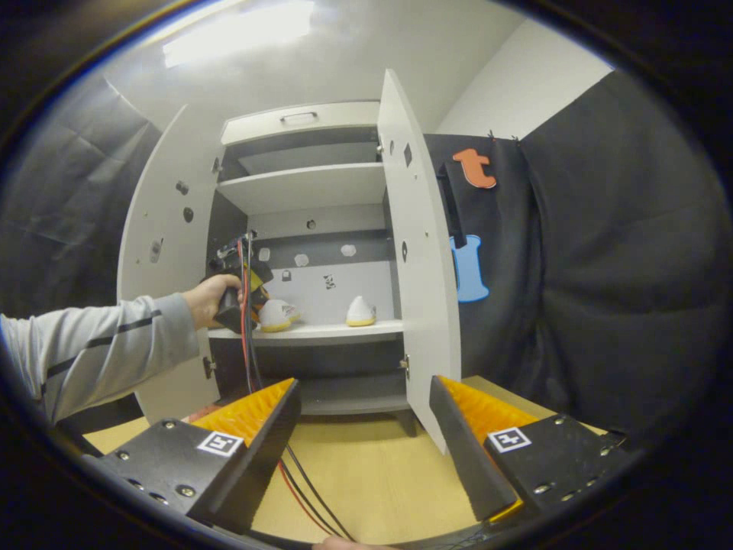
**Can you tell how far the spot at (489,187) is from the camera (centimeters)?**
Around 97.4cm.

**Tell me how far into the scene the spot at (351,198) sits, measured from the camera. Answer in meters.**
Roughly 0.794m from the viewpoint.

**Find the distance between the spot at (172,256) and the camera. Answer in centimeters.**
38.2cm from the camera.

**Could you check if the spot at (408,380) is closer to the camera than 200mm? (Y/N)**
N

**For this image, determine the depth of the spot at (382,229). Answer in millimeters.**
That's 827mm.

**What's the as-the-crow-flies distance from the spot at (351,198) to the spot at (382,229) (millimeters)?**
My estimate is 159mm.

